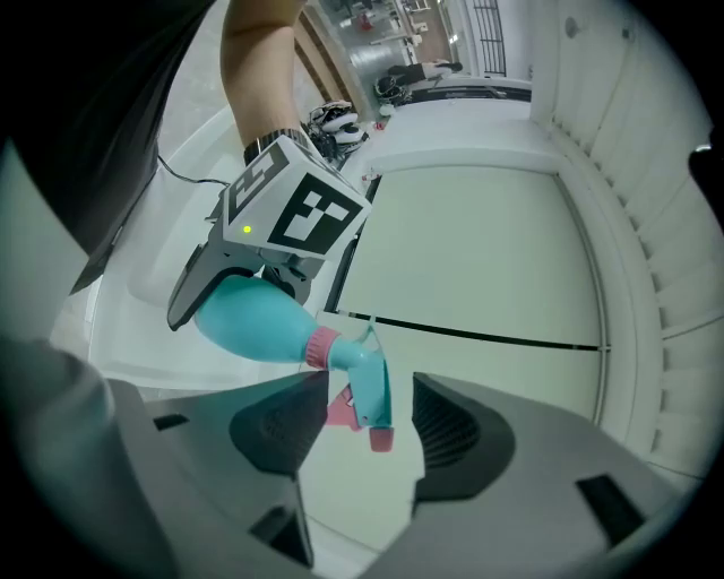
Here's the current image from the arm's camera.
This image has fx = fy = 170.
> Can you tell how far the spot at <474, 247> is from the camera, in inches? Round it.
46 in
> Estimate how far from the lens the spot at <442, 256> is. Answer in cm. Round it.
123 cm
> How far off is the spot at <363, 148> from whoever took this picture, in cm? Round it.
205 cm
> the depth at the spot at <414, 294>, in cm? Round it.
119 cm
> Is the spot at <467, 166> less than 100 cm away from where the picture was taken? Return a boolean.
false
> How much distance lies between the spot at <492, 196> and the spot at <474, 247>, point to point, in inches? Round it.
27 in
